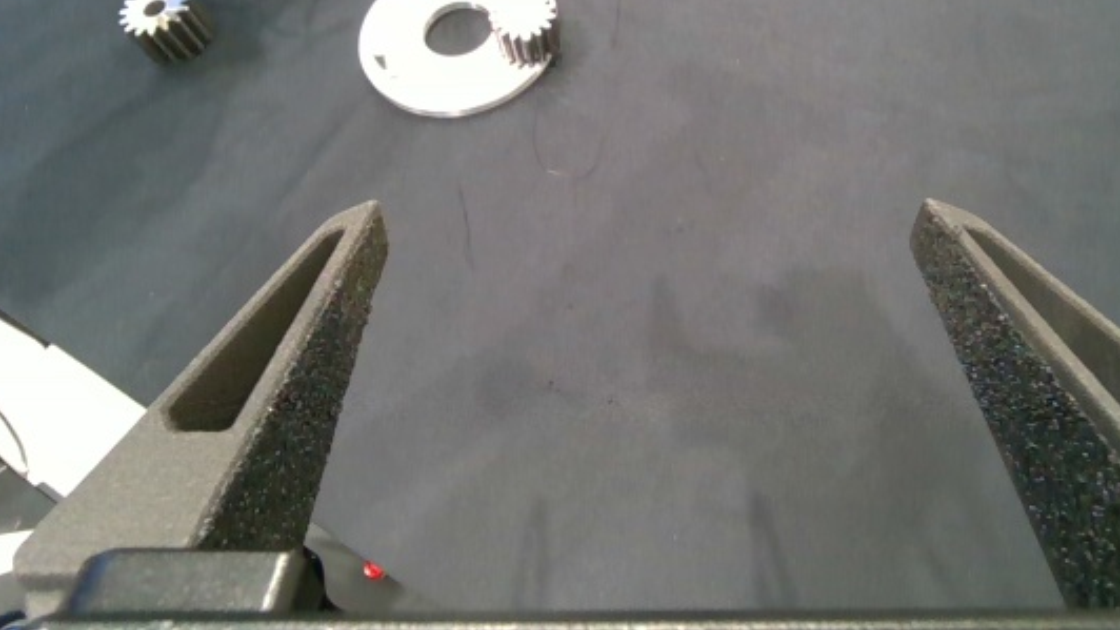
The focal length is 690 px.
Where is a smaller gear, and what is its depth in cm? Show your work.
Pixel: (523, 22)
Edge pixels: (520, 0), (532, 64)
Size in the image = √((532 − 520)² + (64 − 0)²) = 65 px
Actual size ≈ 4.2 cm
Depth = focal length × actual size / size in the image = 690 × 4.2 / 65 = 44.6 cm
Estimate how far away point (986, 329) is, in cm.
10.1
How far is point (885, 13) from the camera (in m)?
0.444
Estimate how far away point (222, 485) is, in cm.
7.1
